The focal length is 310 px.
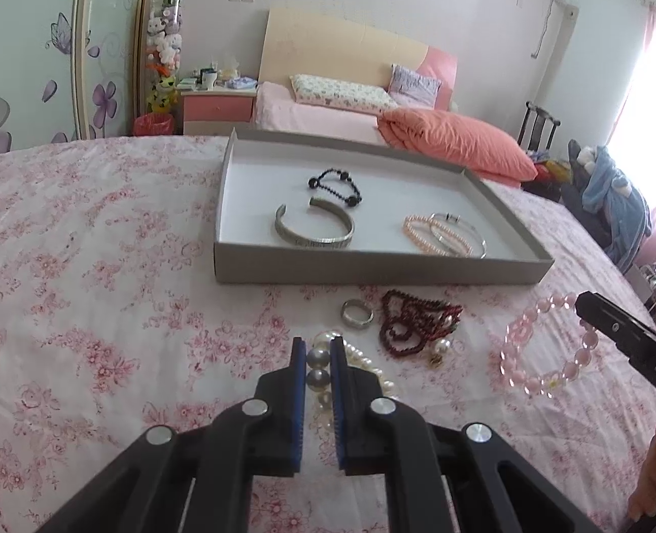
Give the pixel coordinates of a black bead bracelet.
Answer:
(334, 187)

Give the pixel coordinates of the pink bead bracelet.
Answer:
[547, 346]

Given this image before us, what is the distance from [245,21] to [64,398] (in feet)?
7.392

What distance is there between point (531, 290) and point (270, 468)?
31.5cm

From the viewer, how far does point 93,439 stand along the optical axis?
0.102 meters

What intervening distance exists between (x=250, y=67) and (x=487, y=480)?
7.577ft

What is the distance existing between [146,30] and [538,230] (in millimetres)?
2239

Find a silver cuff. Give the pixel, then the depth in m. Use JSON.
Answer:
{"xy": [316, 229], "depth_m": 0.259}

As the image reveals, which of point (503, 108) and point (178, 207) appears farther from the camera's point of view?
point (503, 108)

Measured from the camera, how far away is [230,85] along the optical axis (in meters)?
1.631

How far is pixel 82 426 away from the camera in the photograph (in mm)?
104

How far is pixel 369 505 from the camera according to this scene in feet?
0.381

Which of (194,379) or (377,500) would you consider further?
(194,379)

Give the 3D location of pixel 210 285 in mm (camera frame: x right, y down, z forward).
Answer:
(-77, 12, 194)

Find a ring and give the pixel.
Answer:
[357, 314]

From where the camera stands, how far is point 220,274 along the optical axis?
0.191 meters

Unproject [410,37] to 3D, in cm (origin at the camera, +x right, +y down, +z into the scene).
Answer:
(62.9, -171.2, 181.5)

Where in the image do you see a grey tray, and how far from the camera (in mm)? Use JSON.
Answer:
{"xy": [370, 273], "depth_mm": 216}

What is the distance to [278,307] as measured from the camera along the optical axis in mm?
195

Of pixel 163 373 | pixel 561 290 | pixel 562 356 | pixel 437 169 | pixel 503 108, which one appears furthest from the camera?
pixel 503 108

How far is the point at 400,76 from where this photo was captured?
6.164 feet

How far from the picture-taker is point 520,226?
31.7 cm
